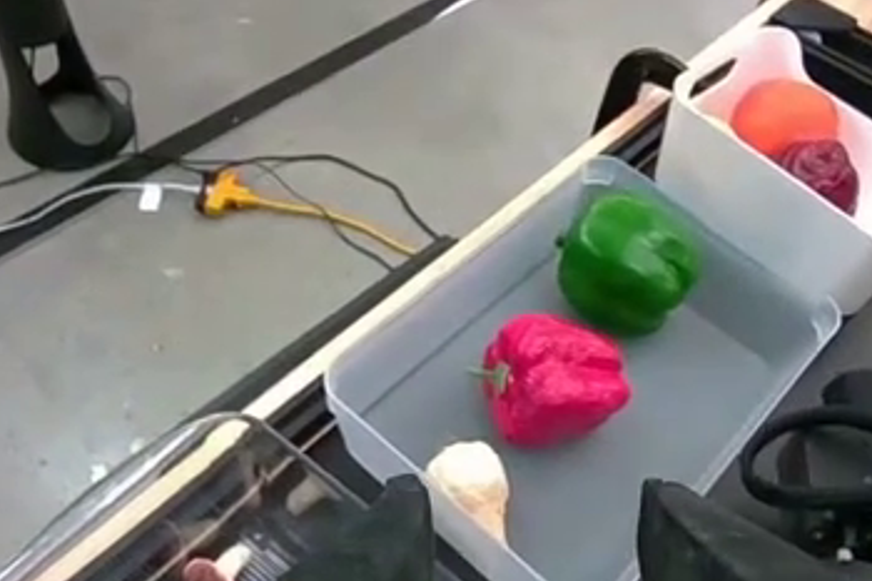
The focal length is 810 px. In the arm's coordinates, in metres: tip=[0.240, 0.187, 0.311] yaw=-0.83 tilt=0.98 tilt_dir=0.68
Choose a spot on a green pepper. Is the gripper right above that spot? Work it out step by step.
Green pepper: pixel (631, 260)
Going straight down, the gripper lands: below the picture
Offset right in the picture ~ 0.110 m
Offset up in the picture ~ 0.284 m
Picture right, in the arm's axes = (cos(yaw), sin(yaw)) = (cos(-0.83), sin(-0.83)) = (0.675, -0.738)
Picture up, in the arm's axes = (-sin(yaw), cos(yaw)) = (0.738, 0.675)
Move = offset right * picture right + offset up * picture up = 0.110 * (0.675, -0.738) + 0.284 * (0.738, 0.675) = (0.284, 0.111) m
Goal = tip + move = (0.240, 0.187) + (0.284, 0.111) = (0.524, 0.298) m
Length of the move = sqrt(0.284**2 + 0.111**2) = 0.305 m
Lined up (within 0.02 m)? 0.305 >= 0.02, so no
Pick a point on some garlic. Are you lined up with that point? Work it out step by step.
Garlic: pixel (472, 487)
Going straight down, the gripper lands: below the picture
Offset right in the picture ~ 0.018 m
Offset up in the picture ~ 0.150 m
Picture right, in the arm's axes = (cos(yaw), sin(yaw)) = (cos(-0.83), sin(-0.83)) = (0.675, -0.738)
Picture up, in the arm's axes = (-sin(yaw), cos(yaw)) = (0.738, 0.675)
Move = offset right * picture right + offset up * picture up = 0.018 * (0.675, -0.738) + 0.150 * (0.738, 0.675) = (0.123, 0.088) m
Goal = tip + move = (0.240, 0.187) + (0.123, 0.088) = (0.363, 0.275) m
Length of the move = sqrt(0.123**2 + 0.088**2) = 0.151 m
Lined up (within 0.02 m)? 0.151 >= 0.02, so no
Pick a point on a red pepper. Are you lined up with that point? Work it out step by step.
Red pepper: pixel (556, 377)
Going straight down, the gripper lands: below the picture
Offset right in the picture ~ 0.062 m
Offset up in the picture ~ 0.204 m
Picture right, in the arm's axes = (cos(yaw), sin(yaw)) = (cos(-0.83), sin(-0.83)) = (0.675, -0.738)
Picture up, in the arm's axes = (-sin(yaw), cos(yaw)) = (0.738, 0.675)
Move = offset right * picture right + offset up * picture up = 0.062 * (0.675, -0.738) + 0.204 * (0.738, 0.675) = (0.192, 0.092) m
Goal = tip + move = (0.240, 0.187) + (0.192, 0.092) = (0.432, 0.279) m
Length of the move = sqrt(0.192**2 + 0.092**2) = 0.213 m
Lined up (within 0.02 m)? 0.213 >= 0.02, so no
